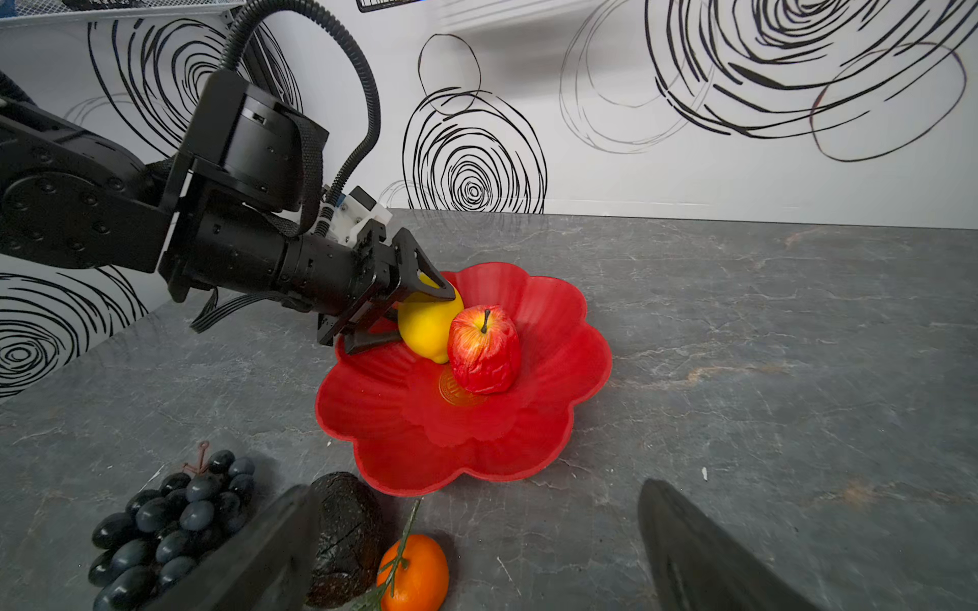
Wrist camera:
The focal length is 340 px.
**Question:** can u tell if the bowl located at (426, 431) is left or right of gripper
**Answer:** left

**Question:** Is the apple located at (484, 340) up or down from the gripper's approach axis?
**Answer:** down

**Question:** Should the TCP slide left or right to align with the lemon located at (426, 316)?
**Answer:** left

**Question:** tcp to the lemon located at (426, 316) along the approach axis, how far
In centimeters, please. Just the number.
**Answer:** 23.1

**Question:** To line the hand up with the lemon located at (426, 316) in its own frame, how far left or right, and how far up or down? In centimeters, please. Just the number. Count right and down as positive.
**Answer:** [-4.7, +7.3]

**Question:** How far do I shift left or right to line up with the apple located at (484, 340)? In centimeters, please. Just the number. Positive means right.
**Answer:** +0.8

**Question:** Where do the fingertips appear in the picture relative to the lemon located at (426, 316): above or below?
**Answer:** below

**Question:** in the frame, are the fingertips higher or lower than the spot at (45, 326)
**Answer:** lower

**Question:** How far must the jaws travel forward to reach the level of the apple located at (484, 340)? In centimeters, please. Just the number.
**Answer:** 17.9

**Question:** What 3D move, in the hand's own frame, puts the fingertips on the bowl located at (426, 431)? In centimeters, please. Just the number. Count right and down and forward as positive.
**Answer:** [-4.3, +14.3, +16.1]

